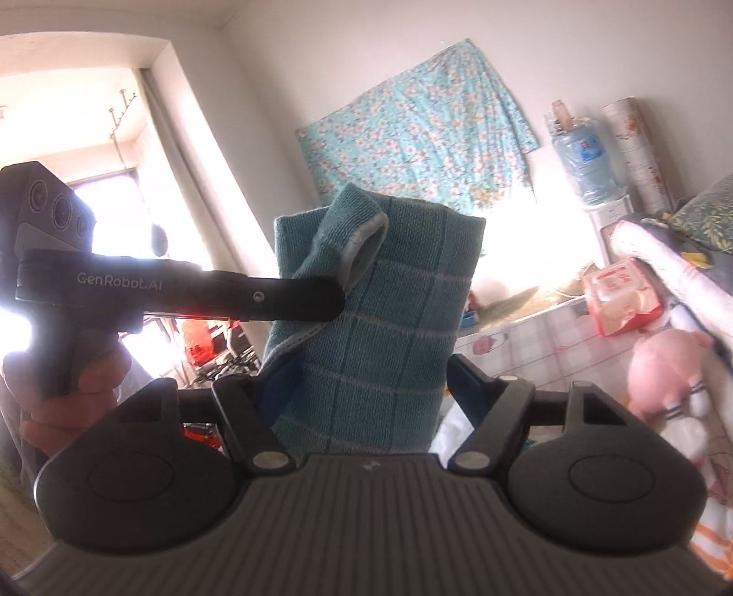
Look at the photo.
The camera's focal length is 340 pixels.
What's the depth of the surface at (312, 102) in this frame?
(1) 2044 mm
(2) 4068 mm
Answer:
1
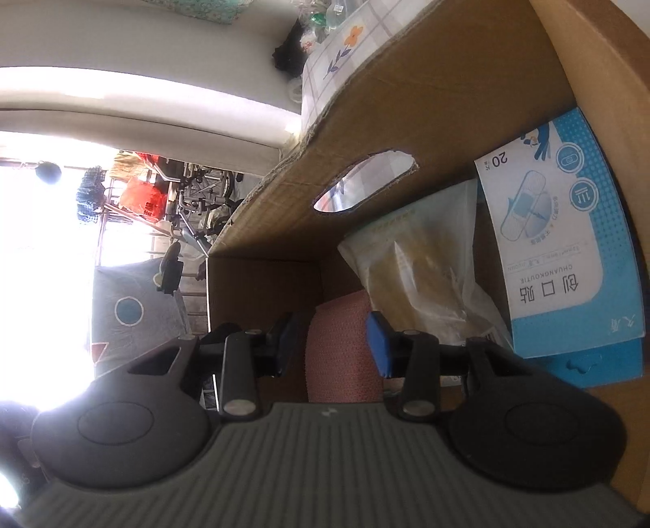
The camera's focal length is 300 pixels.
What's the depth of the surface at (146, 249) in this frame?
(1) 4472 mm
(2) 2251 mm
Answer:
2
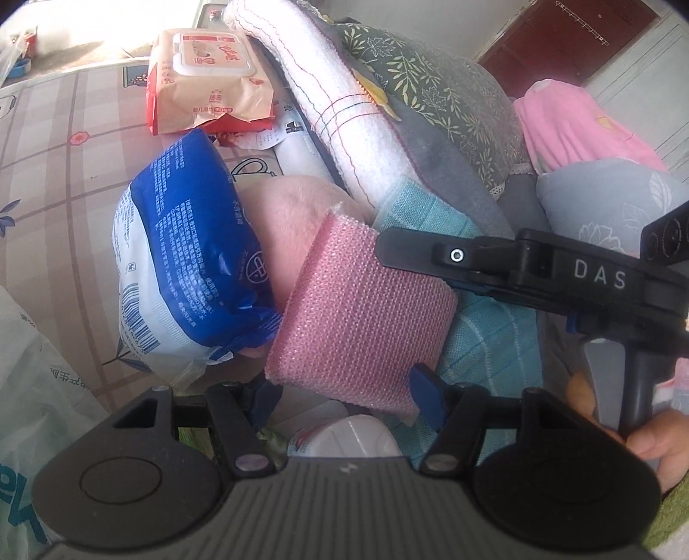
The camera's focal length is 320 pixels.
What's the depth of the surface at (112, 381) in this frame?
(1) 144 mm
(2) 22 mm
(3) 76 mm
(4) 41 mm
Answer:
1
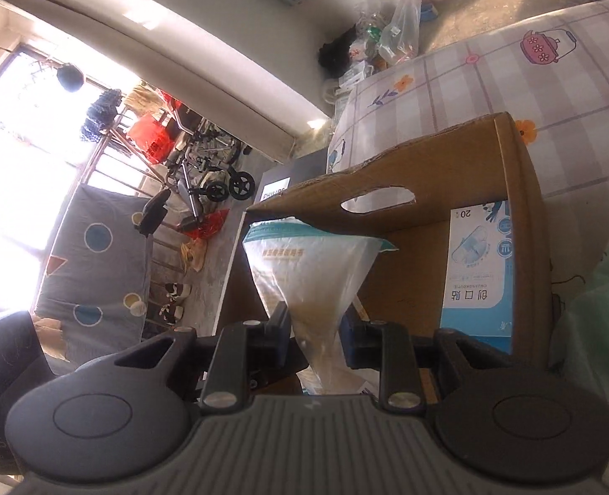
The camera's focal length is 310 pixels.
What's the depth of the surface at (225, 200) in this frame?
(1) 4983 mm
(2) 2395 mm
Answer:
2
